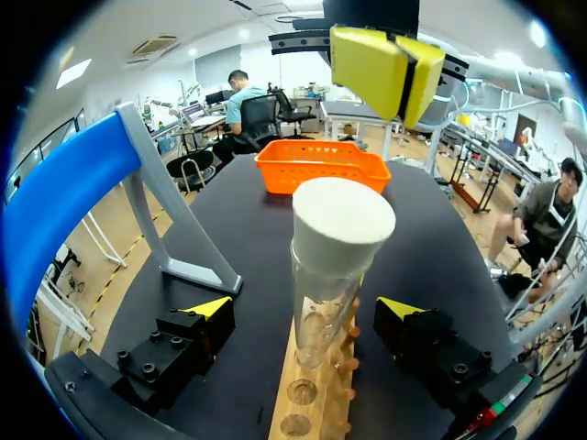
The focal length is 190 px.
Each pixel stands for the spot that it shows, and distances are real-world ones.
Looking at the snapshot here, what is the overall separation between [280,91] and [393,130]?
322.9 centimetres

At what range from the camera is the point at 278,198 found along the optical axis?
1.418ft

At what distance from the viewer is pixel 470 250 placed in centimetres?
29.9

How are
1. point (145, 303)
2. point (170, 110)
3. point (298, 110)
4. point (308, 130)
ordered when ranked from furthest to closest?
point (308, 130)
point (298, 110)
point (170, 110)
point (145, 303)

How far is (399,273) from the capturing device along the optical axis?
27.7 cm

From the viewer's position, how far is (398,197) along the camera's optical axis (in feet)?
1.427

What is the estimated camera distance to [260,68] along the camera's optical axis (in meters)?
3.674

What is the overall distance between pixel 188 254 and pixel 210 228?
0.239 feet

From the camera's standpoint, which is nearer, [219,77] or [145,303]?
[145,303]

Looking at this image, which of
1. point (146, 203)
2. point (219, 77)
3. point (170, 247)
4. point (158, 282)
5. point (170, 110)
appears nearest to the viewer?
point (146, 203)

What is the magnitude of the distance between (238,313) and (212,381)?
0.342 ft

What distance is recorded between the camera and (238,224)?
14.63 inches

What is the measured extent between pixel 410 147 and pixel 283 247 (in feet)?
12.618

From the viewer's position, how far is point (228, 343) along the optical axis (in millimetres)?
203

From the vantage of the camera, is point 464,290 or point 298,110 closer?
point 464,290

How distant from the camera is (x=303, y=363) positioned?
6.29 inches

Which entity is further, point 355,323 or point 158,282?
point 158,282

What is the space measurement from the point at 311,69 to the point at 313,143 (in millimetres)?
4770

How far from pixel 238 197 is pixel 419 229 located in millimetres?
410

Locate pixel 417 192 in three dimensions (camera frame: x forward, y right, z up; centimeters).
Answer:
(45.6, 31.0, 10.1)

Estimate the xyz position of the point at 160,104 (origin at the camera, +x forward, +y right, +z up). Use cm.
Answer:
(158.6, -180.6, 158.3)

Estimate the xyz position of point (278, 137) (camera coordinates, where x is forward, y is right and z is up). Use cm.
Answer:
(178.0, -24.6, 91.0)

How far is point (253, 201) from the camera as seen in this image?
427mm
